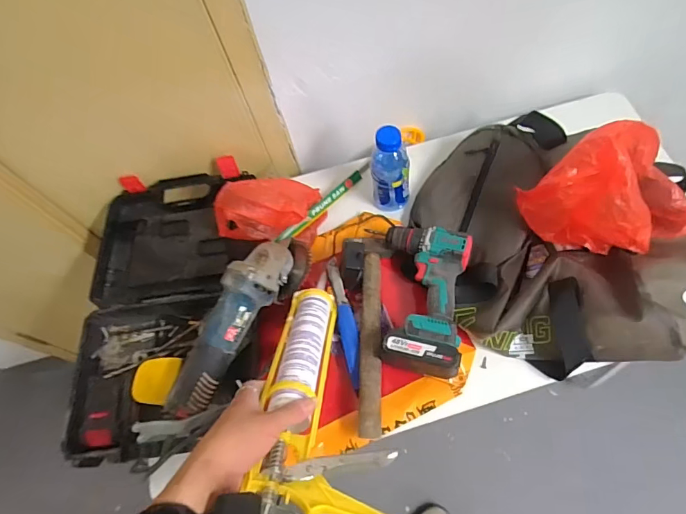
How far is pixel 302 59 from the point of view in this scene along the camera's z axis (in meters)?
0.728

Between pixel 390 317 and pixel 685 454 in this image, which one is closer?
pixel 390 317

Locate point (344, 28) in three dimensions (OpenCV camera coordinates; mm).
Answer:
(4, -385, 747)

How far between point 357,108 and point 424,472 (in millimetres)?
1013

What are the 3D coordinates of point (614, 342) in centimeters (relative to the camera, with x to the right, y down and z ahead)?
(37.3, 11.7, 57.9)

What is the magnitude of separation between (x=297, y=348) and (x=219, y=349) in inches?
5.84

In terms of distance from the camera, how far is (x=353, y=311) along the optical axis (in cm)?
71.3

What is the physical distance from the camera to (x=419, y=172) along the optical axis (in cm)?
87.7

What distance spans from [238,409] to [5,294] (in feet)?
4.895

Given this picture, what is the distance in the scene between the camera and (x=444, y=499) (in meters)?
1.248

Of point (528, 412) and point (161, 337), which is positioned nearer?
point (161, 337)

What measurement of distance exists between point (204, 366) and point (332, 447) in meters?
0.213

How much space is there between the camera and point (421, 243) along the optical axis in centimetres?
69.6

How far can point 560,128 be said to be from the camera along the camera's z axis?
2.313 feet

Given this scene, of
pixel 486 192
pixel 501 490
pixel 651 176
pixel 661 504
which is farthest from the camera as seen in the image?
pixel 661 504

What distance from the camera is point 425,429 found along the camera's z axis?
4.163 ft

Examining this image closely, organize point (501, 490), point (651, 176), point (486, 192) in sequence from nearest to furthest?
point (651, 176) → point (486, 192) → point (501, 490)

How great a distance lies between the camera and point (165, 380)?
0.689 meters

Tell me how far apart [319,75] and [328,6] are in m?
0.104

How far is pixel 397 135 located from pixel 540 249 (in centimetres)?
31.3

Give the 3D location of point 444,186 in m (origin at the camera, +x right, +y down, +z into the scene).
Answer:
(0.179, -0.124, 0.769)

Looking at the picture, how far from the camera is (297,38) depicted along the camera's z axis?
2.293 ft

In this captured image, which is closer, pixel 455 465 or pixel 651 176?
pixel 651 176
